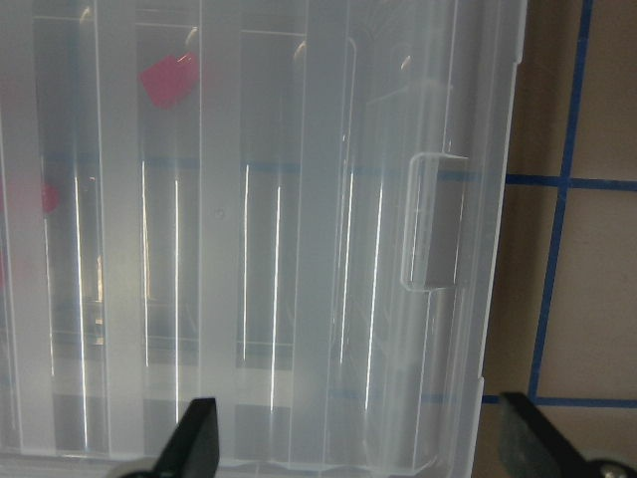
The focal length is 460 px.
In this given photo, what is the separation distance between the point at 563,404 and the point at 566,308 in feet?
0.37

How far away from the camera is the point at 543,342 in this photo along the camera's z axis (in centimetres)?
49.4

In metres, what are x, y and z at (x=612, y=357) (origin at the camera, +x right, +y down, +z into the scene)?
(0.313, 0.132, 0.498)

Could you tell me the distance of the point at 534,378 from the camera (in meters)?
0.50

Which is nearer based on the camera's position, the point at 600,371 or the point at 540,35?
the point at 540,35

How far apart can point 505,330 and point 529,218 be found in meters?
0.12

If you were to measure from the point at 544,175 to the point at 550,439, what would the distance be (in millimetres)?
400

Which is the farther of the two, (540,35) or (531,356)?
(531,356)

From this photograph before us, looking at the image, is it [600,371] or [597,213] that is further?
[600,371]

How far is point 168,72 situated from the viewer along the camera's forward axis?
0.42 m

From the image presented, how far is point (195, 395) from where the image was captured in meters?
0.46

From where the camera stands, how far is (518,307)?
0.49m

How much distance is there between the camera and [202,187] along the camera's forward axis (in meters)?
0.44

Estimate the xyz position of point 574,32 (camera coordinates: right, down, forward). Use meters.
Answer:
(0.240, -0.195, 0.440)

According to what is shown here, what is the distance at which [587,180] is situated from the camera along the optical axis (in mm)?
465

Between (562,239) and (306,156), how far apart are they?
0.28 metres

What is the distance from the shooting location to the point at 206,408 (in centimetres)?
13.6

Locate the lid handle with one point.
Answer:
[433,218]
